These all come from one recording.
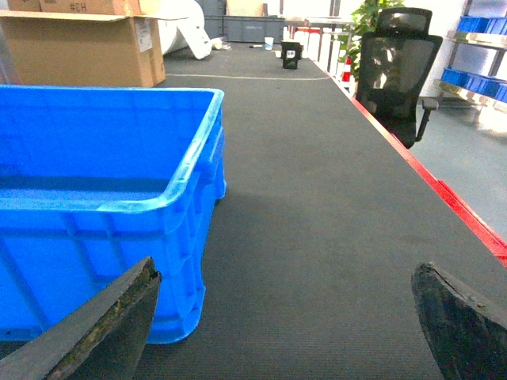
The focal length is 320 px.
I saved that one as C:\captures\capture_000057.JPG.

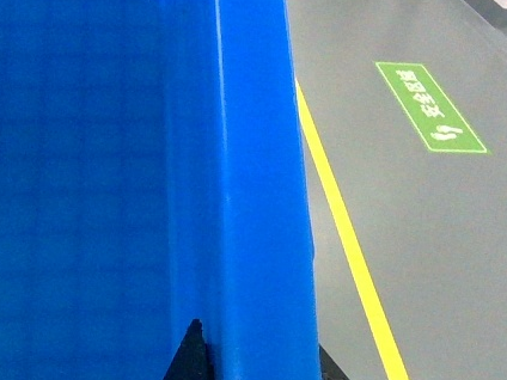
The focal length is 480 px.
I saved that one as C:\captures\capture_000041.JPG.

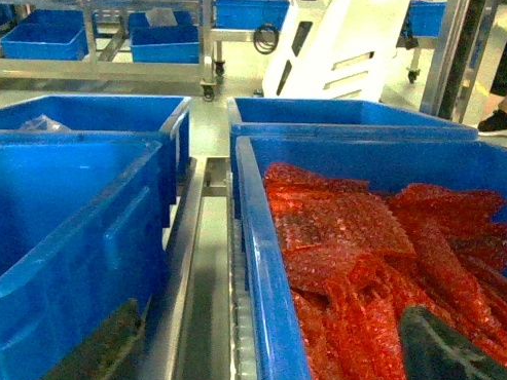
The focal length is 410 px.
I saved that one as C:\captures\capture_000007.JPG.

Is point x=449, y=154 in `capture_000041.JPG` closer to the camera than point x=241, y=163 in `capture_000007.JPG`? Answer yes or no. No.
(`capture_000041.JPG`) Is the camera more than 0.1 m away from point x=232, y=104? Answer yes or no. No.
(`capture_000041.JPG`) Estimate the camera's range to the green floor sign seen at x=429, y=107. 2.160 m.
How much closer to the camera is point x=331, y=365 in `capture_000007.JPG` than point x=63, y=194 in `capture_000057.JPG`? 0.257 m.
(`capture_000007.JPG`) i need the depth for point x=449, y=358 0.080 m.
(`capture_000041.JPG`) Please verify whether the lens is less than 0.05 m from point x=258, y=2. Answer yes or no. No.
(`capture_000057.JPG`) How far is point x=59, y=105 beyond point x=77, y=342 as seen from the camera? 0.429 m.
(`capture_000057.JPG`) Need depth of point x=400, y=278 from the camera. 0.395 m.
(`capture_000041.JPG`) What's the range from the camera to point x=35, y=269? 0.221 m.
